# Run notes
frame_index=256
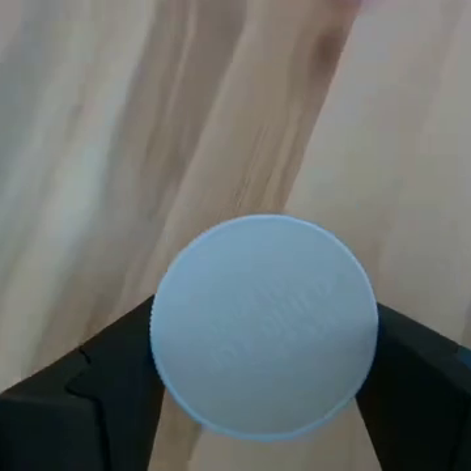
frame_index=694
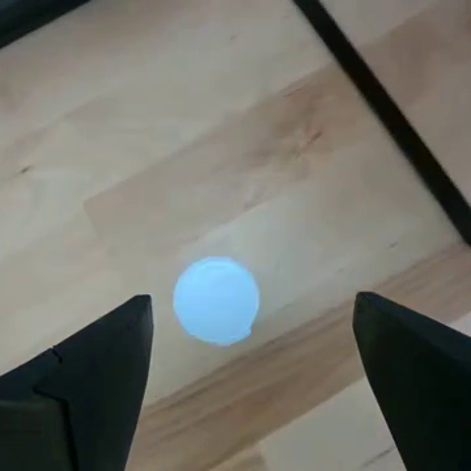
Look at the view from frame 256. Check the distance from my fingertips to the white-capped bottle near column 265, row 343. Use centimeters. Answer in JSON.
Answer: {"estimate_cm": 2.7}
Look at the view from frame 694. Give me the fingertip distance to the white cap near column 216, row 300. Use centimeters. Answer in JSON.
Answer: {"estimate_cm": 1.9}
